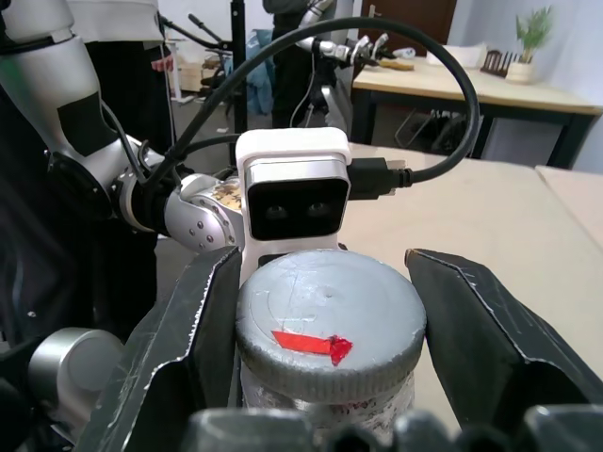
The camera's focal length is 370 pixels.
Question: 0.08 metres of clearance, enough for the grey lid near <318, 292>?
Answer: Yes.

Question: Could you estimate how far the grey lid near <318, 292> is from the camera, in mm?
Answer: 89 millimetres.

